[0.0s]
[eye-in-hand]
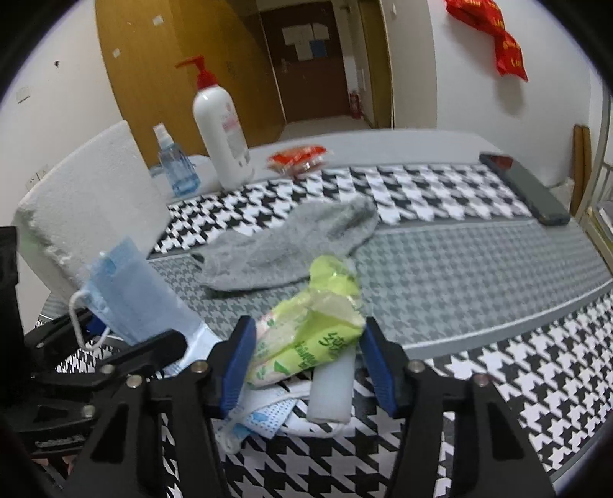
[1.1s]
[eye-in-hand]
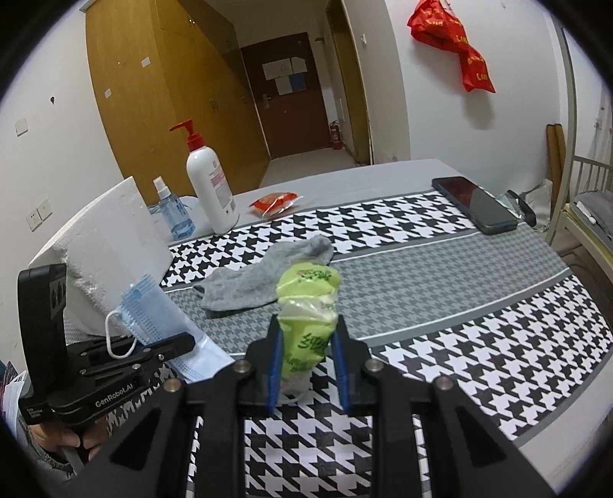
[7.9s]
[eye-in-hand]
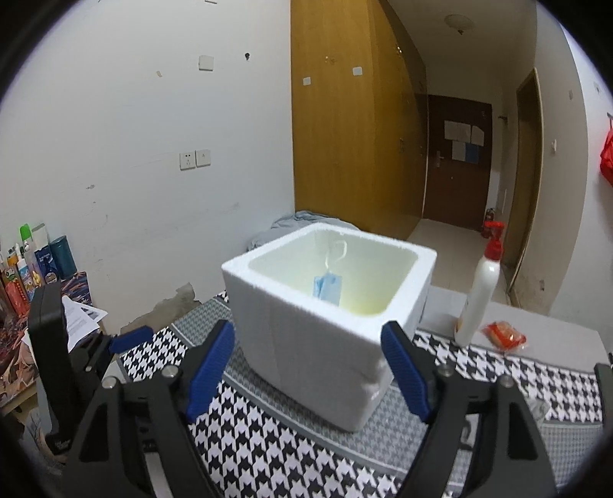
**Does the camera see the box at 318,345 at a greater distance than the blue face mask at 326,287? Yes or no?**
No

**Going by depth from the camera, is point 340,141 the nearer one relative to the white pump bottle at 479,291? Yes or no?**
No

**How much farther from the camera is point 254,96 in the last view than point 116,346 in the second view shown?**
96.0 centimeters

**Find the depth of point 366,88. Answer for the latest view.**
About 106.5 centimeters

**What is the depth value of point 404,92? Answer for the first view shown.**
About 122.7 centimeters

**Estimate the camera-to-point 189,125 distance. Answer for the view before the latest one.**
About 28.6 centimeters

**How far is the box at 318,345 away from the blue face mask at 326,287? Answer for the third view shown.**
About 11.2 centimeters

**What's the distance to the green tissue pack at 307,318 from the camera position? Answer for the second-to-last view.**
About 11.1 centimeters

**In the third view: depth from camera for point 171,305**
About 106.5 centimeters

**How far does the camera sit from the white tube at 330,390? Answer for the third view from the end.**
About 11.2 centimeters

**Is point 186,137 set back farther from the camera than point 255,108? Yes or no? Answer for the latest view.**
No

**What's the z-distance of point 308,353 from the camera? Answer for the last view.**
About 18.7 centimeters

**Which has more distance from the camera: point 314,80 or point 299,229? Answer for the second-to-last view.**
Point 314,80

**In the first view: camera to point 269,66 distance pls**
About 246.9 centimeters

